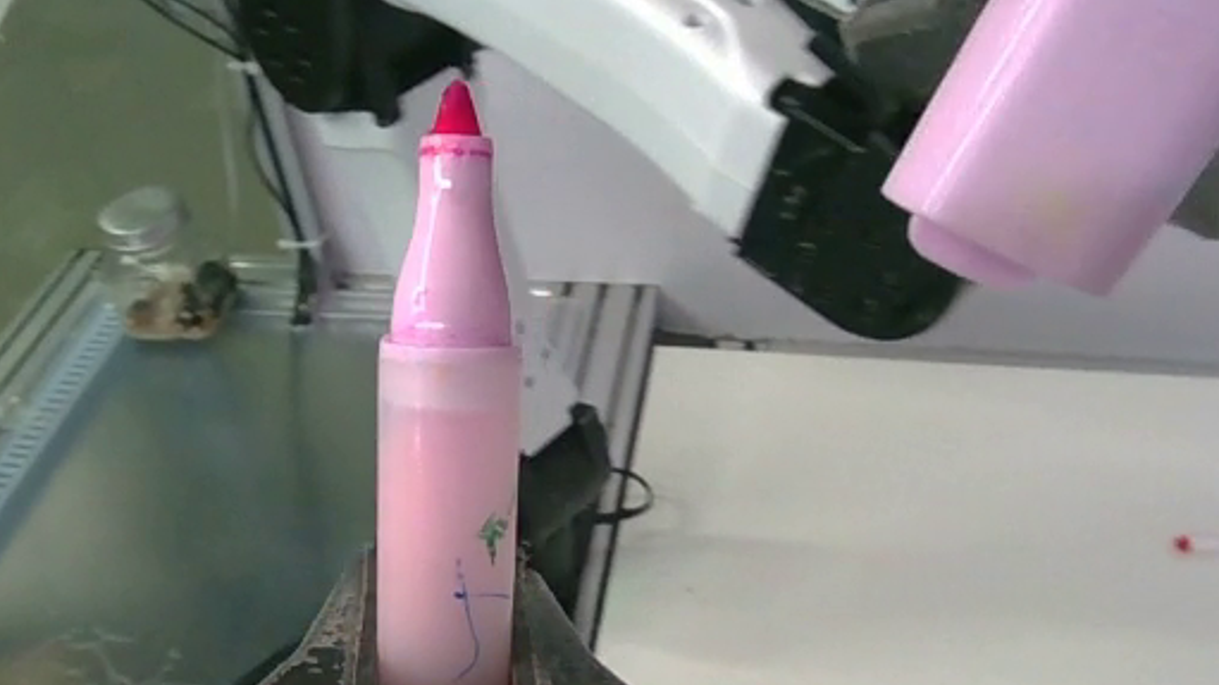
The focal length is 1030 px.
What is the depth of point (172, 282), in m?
0.887
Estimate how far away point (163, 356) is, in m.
0.893
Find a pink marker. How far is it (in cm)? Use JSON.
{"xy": [447, 349], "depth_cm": 9.8}
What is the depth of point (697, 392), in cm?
77.0
